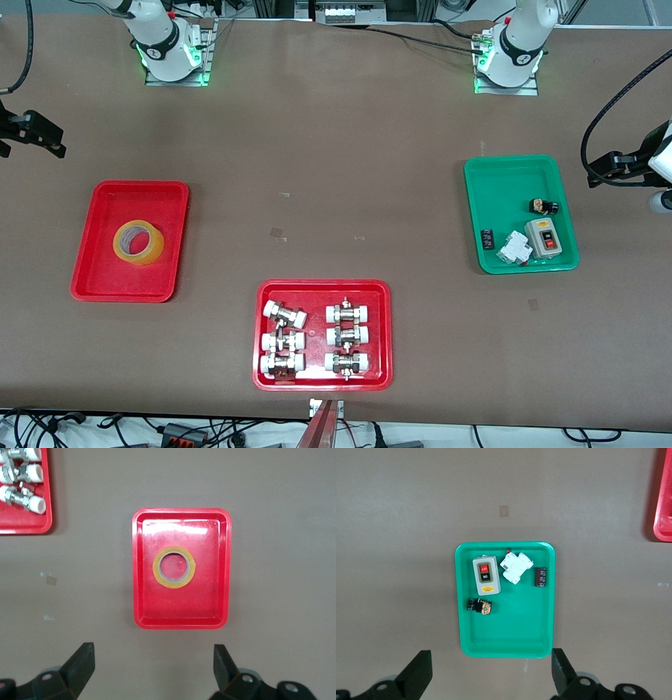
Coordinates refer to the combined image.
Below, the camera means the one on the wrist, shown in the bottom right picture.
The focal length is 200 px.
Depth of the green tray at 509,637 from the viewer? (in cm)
60.5
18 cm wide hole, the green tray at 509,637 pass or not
no
